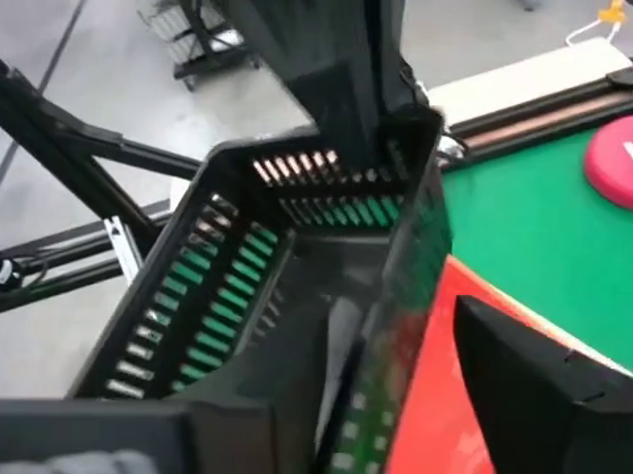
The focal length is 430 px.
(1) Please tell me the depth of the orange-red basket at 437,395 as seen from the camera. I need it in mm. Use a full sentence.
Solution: The orange-red basket at 437,395 has a depth from the camera of 268 mm.
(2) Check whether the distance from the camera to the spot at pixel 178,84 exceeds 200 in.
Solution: no
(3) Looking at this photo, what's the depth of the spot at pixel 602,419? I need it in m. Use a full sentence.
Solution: From where the picture was taken, the spot at pixel 602,419 is about 0.051 m away.
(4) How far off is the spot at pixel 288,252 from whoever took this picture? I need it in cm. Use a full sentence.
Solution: The depth of the spot at pixel 288,252 is 19.8 cm.
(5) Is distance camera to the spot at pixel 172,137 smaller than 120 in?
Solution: yes
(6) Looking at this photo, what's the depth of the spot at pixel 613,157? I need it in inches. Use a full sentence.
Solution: Relative to the camera, the spot at pixel 613,157 sits at a depth of 18.9 in.
